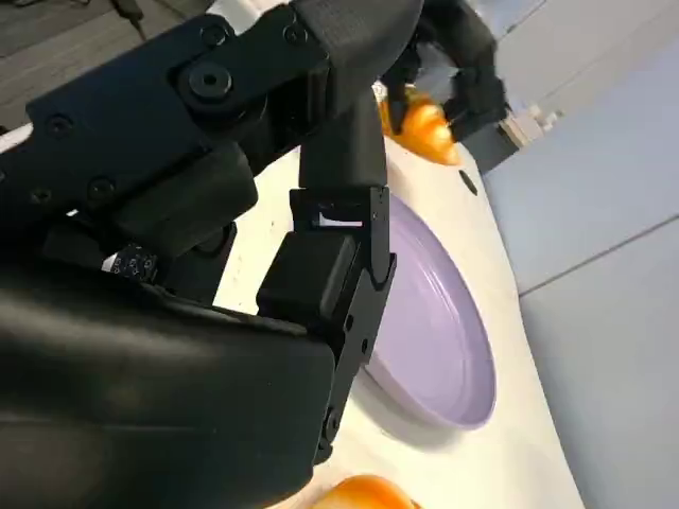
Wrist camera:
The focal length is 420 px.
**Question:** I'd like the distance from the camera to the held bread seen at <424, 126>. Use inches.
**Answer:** 14.7 inches

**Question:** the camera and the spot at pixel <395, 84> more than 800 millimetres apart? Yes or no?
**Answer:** no

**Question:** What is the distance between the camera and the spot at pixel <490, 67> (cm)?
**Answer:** 36.5 centimetres

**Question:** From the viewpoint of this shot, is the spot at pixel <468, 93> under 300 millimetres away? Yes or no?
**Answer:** no

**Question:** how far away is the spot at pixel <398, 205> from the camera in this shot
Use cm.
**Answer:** 37.7 centimetres

